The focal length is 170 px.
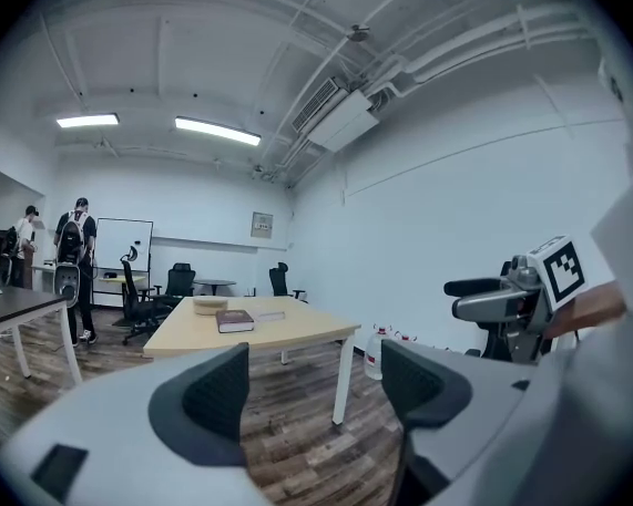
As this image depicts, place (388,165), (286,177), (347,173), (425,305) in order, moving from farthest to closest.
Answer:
(286,177) > (347,173) > (388,165) > (425,305)

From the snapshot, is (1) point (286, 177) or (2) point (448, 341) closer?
(2) point (448, 341)

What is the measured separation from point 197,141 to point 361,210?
123.62 inches

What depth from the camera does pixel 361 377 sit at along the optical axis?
135.7 centimetres

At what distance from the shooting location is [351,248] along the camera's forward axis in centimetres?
214.9

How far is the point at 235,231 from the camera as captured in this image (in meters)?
3.174

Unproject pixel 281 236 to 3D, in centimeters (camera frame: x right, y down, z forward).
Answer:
(-80.0, -37.9, 369.7)

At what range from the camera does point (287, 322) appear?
85.1 centimetres

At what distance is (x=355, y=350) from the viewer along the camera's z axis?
6.168ft

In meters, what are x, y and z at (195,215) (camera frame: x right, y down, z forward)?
(-2.322, -0.749, 2.761)

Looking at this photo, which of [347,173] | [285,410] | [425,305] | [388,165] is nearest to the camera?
[285,410]

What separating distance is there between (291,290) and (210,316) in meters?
2.701

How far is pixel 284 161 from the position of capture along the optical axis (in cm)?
291.4

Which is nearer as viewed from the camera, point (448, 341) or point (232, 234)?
point (448, 341)

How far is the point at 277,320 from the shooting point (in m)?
0.873

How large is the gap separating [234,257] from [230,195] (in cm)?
129.7

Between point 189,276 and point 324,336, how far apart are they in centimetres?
294.3

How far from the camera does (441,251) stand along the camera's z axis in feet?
4.044

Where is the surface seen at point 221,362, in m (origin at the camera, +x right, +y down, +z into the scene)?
(-0.041, 0.047, 0.058)

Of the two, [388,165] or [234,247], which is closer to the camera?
[388,165]

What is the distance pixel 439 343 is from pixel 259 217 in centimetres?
361.5

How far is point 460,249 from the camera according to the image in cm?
109.8

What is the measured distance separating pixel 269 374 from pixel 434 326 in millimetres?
1558
